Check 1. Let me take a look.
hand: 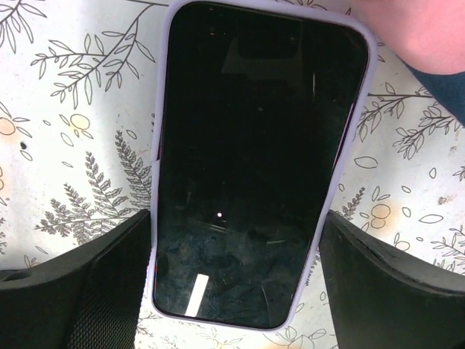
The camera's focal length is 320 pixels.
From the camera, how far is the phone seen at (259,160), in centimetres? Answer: 12.8 cm.
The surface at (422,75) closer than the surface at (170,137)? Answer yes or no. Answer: Yes.
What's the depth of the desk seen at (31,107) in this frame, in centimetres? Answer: 13.6 cm.
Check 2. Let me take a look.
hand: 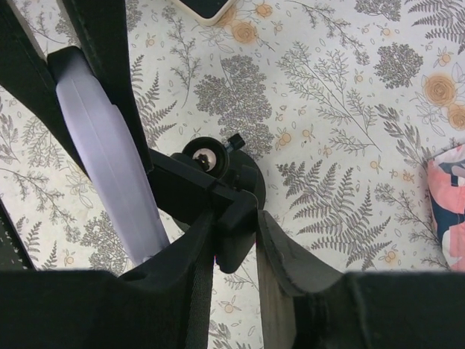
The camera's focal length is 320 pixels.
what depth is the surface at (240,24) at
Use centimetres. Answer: 40.1 cm.
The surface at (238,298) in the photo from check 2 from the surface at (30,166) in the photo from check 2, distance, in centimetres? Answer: 28.7 cm.
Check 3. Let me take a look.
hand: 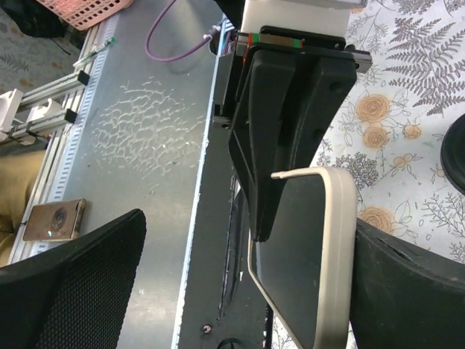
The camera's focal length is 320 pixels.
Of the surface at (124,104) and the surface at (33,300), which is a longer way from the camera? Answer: The surface at (124,104).
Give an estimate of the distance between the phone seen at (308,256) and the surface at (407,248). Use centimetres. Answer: 4.2 cm.
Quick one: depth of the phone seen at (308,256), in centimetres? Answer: 12.9 cm.
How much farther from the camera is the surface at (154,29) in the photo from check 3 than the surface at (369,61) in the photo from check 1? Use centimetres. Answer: 60.7 cm.
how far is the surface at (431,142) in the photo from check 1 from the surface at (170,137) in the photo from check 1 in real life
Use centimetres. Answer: 10.8 cm.
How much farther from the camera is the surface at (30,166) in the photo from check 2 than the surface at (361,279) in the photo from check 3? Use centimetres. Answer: 26.9 cm.
